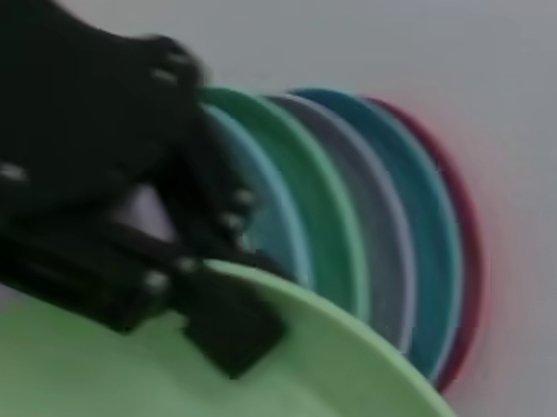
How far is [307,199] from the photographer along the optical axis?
43.4 cm

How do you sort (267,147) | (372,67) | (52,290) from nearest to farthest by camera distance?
(52,290), (267,147), (372,67)

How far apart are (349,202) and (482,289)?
4.28 inches

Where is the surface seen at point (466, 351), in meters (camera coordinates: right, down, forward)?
(0.097, 0.073, 0.507)

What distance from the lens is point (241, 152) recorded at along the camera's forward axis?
0.420m

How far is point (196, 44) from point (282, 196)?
0.257 m

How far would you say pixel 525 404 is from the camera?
0.514 m

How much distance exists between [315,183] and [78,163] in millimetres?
209

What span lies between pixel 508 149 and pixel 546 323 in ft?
0.296

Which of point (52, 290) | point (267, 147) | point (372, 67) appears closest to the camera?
point (52, 290)

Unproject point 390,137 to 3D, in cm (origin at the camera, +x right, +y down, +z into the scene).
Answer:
(5.6, -3.5, 49.0)

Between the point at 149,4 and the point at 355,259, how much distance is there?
30.9 cm

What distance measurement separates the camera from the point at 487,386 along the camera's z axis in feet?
1.737

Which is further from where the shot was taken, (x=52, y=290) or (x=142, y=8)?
(x=142, y=8)

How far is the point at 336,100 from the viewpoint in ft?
1.659

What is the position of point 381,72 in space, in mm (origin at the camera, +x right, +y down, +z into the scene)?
(58, -76, 548)

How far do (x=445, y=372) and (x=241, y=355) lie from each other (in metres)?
0.277

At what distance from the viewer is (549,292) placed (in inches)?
19.51

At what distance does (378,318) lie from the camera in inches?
17.93

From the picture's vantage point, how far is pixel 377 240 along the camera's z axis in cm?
45.8

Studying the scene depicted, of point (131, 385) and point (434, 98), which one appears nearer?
point (131, 385)

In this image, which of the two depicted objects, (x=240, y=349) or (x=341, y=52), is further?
(x=341, y=52)

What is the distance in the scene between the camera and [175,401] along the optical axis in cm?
27.1
